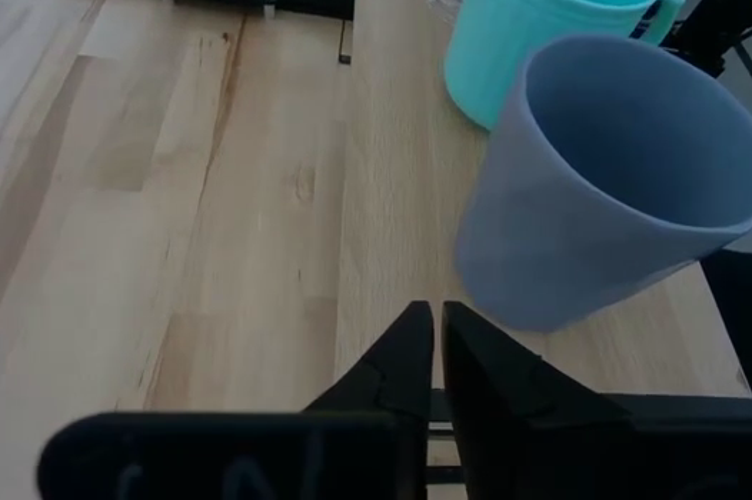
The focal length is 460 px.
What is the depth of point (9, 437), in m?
0.275
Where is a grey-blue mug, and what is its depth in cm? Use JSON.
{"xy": [611, 172], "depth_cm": 19.3}
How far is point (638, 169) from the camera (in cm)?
18.4
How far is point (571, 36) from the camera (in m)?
0.159
